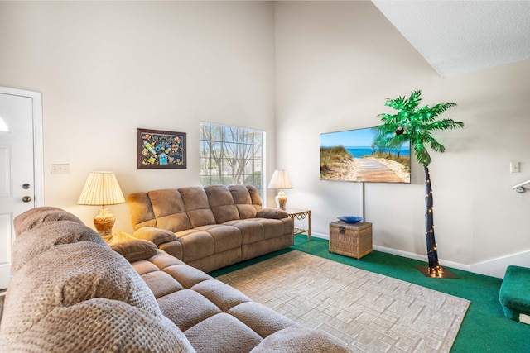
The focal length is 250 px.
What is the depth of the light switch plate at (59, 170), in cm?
275.8
